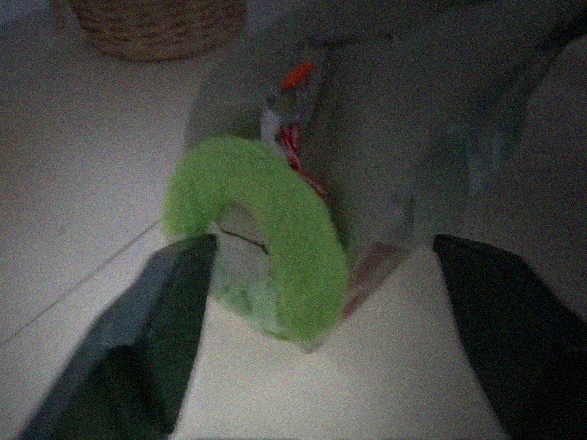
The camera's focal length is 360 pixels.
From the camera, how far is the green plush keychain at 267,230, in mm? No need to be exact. 96 mm.
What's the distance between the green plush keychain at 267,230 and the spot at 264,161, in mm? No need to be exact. 18 mm.
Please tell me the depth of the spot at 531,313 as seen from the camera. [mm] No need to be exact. 64 mm.
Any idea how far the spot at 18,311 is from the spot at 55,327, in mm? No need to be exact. 27 mm.
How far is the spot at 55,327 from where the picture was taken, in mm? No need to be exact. 201 mm.
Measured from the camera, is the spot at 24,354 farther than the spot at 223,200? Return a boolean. True
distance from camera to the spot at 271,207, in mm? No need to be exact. 94 mm.
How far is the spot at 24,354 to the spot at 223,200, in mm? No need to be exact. 176 mm.
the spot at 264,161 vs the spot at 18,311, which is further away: The spot at 18,311.
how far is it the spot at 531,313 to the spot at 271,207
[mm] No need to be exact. 61 mm.
